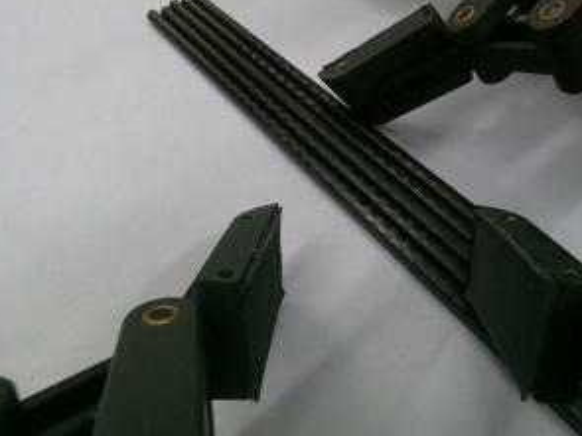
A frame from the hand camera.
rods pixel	column 356, row 146
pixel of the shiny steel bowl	Not in this picture
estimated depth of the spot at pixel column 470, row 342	10 centimeters
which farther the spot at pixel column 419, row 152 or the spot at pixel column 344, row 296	The spot at pixel column 419, row 152
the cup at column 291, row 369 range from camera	No cup in view
